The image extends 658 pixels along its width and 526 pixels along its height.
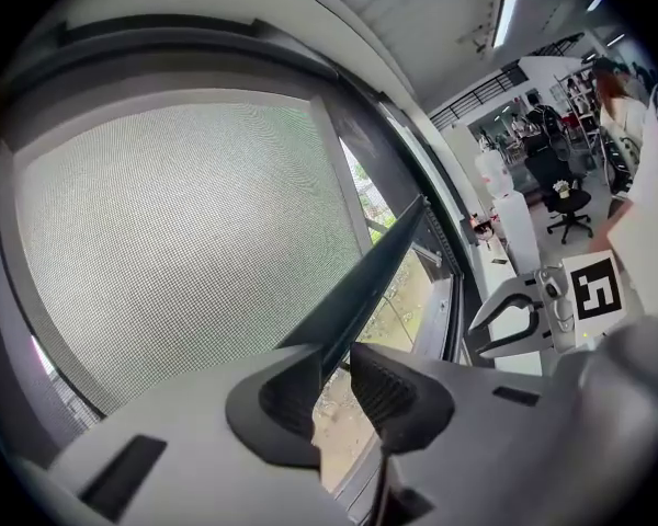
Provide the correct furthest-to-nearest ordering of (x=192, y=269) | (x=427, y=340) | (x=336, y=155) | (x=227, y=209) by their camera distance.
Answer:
(x=336, y=155), (x=427, y=340), (x=227, y=209), (x=192, y=269)

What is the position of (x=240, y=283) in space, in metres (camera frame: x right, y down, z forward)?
(-0.172, 0.039, 0.302)

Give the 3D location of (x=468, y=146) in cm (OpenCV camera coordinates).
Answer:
(206.4, -175.9, 169.8)

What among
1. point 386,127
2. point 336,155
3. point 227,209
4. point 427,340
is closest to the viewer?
point 227,209

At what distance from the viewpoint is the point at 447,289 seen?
1.425 ft

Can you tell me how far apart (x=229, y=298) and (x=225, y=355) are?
11.3 centimetres

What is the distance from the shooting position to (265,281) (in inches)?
13.53

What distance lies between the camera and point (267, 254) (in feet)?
1.141

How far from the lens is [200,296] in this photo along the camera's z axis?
9.60 inches

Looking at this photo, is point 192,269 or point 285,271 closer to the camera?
point 192,269

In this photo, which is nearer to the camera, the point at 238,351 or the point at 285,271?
the point at 238,351

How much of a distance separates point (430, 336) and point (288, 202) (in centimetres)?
48.0

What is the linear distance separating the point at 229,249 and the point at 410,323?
1934 millimetres

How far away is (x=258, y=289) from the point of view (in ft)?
1.080

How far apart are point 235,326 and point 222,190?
264 millimetres

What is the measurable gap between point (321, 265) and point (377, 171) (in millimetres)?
351

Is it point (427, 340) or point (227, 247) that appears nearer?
point (227, 247)

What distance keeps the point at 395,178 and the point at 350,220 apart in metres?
0.214

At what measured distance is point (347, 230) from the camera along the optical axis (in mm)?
574

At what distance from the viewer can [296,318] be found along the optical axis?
15.66 inches

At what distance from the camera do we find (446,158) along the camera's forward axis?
201.9 centimetres

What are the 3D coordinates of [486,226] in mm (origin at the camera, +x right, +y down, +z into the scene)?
(1876, -448, 1497)

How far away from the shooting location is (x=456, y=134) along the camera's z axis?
5.671 ft
